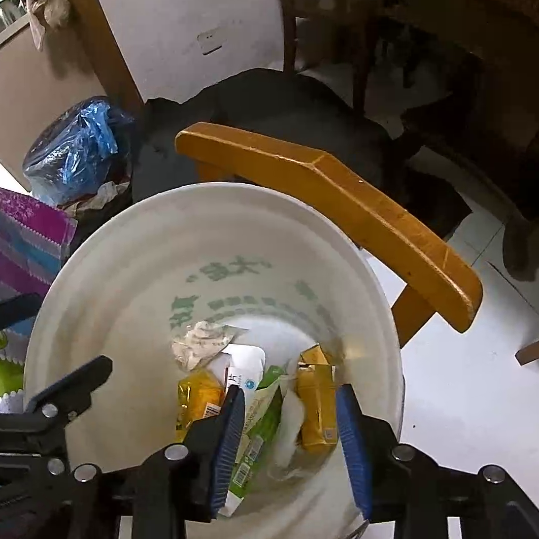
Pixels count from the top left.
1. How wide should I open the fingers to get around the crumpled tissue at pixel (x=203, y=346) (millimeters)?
43 mm
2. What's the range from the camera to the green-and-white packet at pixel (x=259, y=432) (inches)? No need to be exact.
11 in
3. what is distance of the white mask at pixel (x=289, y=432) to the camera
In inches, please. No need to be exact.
12 in
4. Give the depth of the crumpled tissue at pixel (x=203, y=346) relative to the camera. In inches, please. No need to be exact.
13 in
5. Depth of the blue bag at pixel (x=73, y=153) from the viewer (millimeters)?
654 mm
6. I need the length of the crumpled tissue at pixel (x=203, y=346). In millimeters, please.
71 mm
